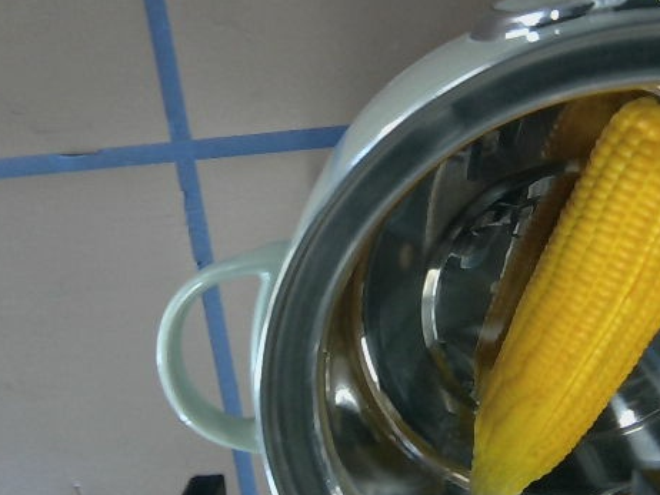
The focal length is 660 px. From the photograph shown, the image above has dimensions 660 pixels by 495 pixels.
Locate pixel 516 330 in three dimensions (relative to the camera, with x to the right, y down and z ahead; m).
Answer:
(0.066, 0.029, 0.231)

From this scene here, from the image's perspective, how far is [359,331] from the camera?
25.3cm

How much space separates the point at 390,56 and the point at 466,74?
13.0 centimetres

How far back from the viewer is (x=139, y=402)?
0.363 meters

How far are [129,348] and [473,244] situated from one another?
192 mm

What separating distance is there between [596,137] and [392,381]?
0.124 m

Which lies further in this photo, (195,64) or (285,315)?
(195,64)

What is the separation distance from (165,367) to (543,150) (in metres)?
0.159

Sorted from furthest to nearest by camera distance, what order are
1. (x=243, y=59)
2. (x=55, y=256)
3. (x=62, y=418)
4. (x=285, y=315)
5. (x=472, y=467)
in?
1. (x=62, y=418)
2. (x=55, y=256)
3. (x=243, y=59)
4. (x=472, y=467)
5. (x=285, y=315)

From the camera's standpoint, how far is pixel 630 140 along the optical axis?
0.203m

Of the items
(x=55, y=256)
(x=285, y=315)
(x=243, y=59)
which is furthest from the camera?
(x=55, y=256)

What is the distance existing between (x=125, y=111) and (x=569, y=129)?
0.199 meters

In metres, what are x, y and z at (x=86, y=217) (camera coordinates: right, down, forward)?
(-0.119, -0.015, 0.333)

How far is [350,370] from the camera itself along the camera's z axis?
0.251 metres

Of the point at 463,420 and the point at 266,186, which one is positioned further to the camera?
the point at 266,186

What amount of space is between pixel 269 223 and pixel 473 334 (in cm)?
11.1

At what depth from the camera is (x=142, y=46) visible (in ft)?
0.994

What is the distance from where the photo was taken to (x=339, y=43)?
292 millimetres

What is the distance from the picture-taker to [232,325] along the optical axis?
34.1 cm

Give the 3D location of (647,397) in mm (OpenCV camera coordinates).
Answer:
(142, 67, 286)

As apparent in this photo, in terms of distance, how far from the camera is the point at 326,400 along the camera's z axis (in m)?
0.228

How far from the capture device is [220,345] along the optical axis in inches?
13.62

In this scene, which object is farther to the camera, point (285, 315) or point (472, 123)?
point (285, 315)
